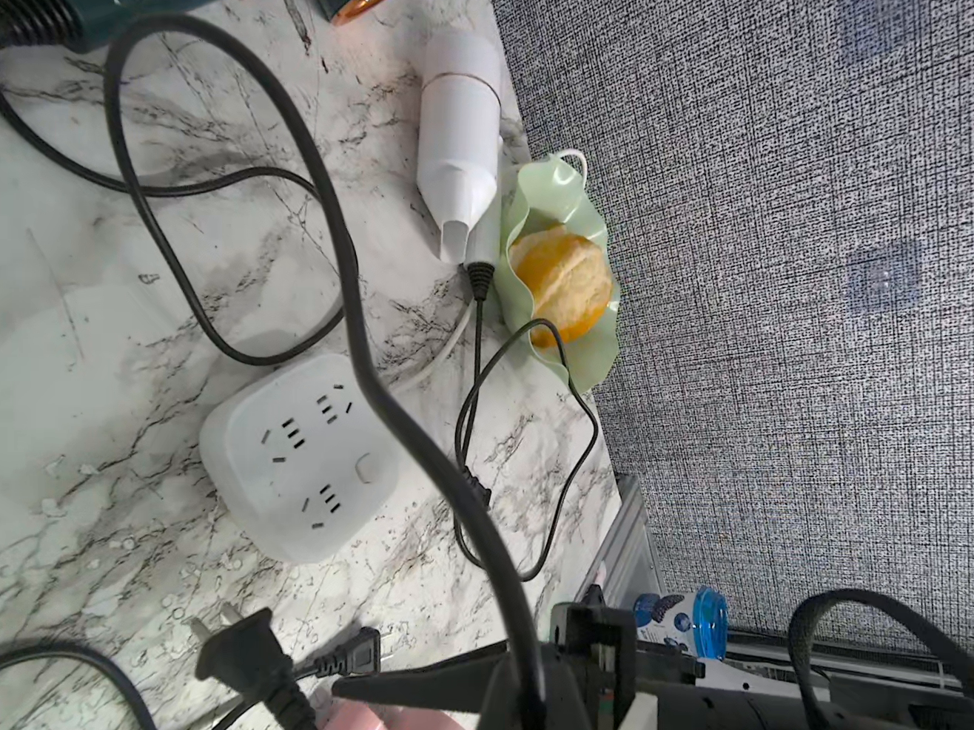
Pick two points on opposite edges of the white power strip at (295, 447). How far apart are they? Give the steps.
Physical span ≈ 9.9 cm
Opposite edges: (257, 381), (350, 540)
Apparent span = √((350 − 257)² + (540 − 381)²) = 184 px
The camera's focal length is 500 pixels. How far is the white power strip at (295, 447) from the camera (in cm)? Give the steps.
Depth = focal length × physical span ÷ apparent span = 500 × 9.9 ÷ 184 = 26.9 cm
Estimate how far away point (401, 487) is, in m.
0.368
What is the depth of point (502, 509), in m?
0.475
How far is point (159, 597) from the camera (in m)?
0.235
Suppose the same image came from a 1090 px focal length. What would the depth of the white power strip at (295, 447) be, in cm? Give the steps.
Depth = focal length × physical span ÷ apparent span = 1090 × 9.9 ÷ 184 = 58.6 cm
